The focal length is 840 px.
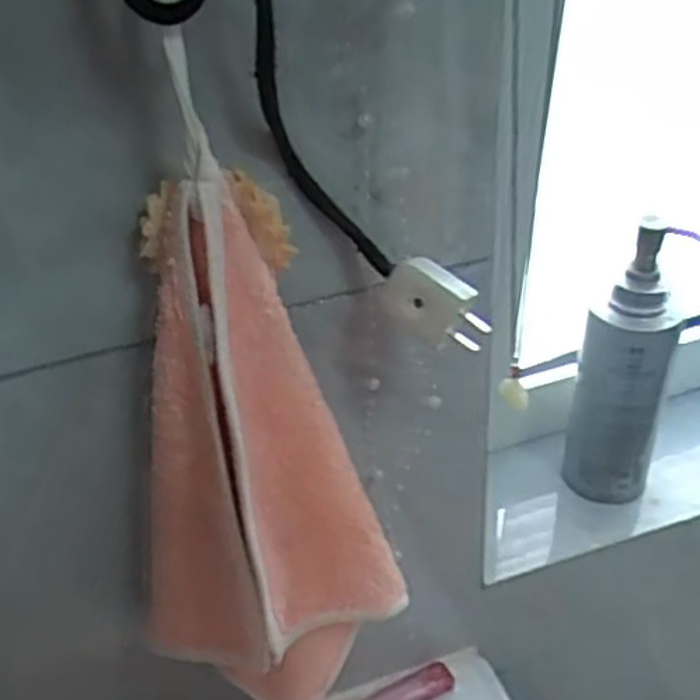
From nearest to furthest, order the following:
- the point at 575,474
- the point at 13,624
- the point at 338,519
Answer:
1. the point at 338,519
2. the point at 13,624
3. the point at 575,474

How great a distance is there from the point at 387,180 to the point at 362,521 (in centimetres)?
18.8

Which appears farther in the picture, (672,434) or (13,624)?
(672,434)

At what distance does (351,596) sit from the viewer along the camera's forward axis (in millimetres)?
493

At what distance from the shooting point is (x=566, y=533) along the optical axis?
2.234ft

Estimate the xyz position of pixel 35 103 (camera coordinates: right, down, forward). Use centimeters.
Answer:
(-13.6, -10.7, 35.1)

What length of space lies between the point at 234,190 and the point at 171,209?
0.030 meters

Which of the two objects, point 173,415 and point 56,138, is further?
point 173,415

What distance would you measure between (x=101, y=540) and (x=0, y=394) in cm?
14.3

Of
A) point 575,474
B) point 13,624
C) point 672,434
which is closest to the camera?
point 13,624

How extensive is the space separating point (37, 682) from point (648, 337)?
0.490 meters

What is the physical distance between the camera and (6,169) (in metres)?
0.362

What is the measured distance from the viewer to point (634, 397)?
63.7 cm

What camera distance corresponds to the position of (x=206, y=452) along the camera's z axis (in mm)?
416

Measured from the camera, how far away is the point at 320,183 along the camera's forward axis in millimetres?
412

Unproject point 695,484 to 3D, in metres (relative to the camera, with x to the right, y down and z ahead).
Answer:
(0.290, 0.113, 0.732)

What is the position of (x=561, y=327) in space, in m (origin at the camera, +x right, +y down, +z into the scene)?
(0.270, -0.030, 1.095)

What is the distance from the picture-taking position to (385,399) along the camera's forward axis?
0.496 m

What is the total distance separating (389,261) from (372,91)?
0.085 m

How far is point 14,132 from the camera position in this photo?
0.355 meters

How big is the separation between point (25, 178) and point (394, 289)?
184 mm

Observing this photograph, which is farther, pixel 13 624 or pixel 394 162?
pixel 13 624

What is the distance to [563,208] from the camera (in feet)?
2.975
